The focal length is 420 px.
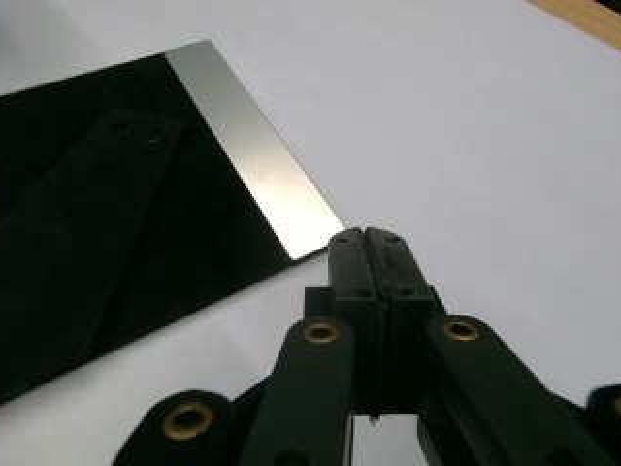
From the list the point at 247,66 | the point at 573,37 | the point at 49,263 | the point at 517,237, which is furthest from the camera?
the point at 573,37

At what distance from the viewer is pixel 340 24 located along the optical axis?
27.9 cm

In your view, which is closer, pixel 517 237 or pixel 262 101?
pixel 517 237

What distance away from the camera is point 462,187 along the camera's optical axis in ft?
0.686

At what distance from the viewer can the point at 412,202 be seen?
0.202 m

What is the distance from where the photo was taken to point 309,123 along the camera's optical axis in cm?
22.7

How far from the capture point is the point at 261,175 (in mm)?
203

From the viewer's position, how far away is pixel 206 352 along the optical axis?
0.158m

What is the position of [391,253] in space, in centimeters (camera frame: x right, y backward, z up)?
(1.8, -9.3, -0.5)

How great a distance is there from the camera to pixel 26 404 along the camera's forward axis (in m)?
0.147

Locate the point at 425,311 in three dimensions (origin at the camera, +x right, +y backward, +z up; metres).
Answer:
(0.021, -0.076, -0.014)

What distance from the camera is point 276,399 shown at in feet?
0.184

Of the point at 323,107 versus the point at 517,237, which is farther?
the point at 323,107

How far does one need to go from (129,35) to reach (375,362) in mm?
263

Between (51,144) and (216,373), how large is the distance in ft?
0.464

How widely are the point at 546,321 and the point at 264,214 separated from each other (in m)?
0.129

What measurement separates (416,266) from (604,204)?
0.178 metres

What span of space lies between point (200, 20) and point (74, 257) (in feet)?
0.586

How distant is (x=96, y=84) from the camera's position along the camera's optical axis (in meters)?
0.232

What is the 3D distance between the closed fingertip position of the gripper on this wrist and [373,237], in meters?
0.010

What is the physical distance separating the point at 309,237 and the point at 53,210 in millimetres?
110

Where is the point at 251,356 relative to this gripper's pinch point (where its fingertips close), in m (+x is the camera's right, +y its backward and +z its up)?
(-0.035, -0.047, -0.040)

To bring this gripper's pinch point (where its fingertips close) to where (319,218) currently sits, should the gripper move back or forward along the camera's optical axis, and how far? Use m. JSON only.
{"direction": "forward", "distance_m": 0.080}

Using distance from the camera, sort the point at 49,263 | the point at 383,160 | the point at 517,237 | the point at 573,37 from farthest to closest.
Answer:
the point at 573,37 → the point at 383,160 → the point at 517,237 → the point at 49,263

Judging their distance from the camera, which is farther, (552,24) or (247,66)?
(552,24)

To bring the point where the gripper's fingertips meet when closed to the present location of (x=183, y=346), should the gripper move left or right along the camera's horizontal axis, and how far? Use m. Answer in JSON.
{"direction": "left", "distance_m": 0.061}

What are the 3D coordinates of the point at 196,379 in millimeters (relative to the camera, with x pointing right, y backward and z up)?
(-40, -153, -53)
